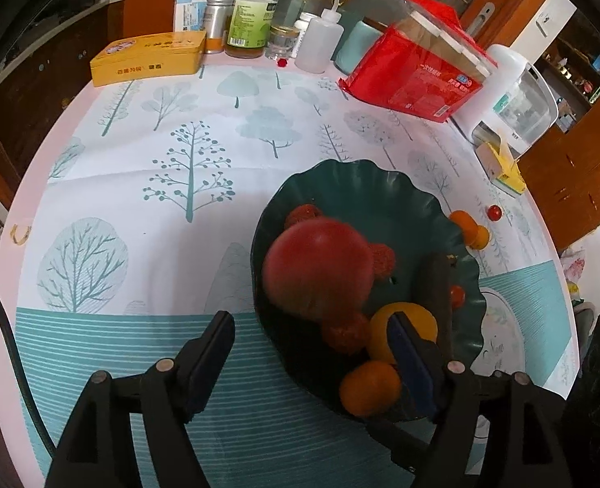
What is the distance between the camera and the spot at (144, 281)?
Close to 15.7 cm.
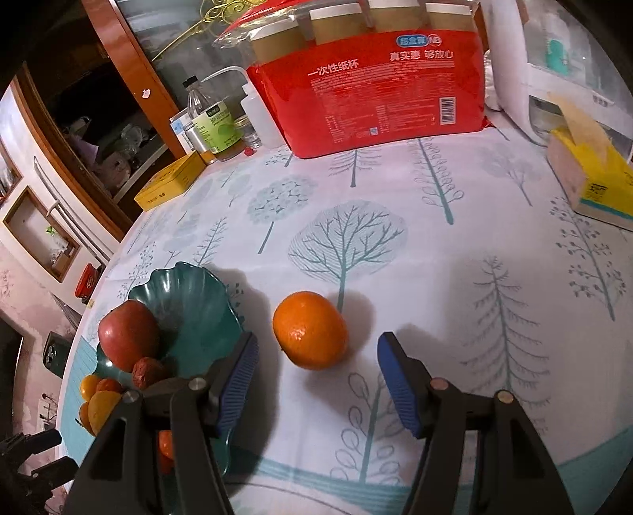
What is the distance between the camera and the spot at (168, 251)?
Close to 29.7 cm.
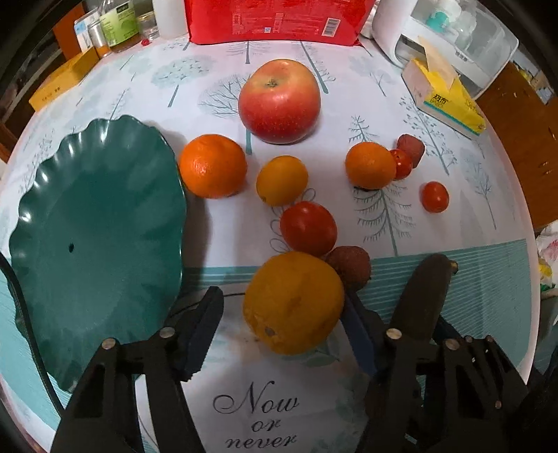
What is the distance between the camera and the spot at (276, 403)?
Close to 11.4 cm.
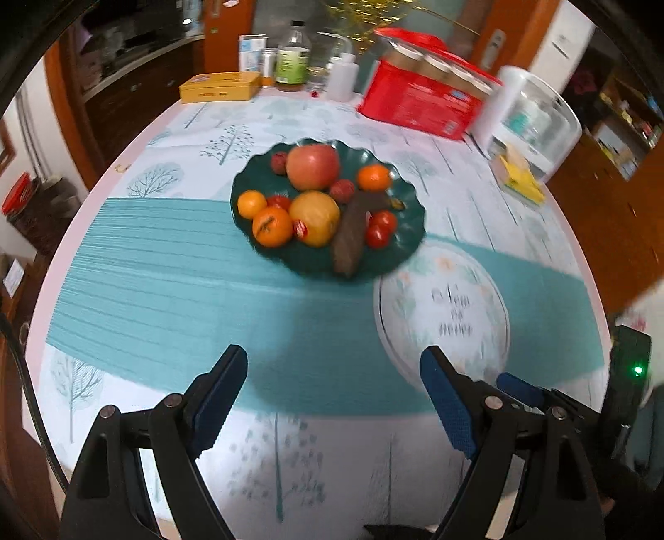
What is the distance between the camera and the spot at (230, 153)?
Close to 33.8 cm.
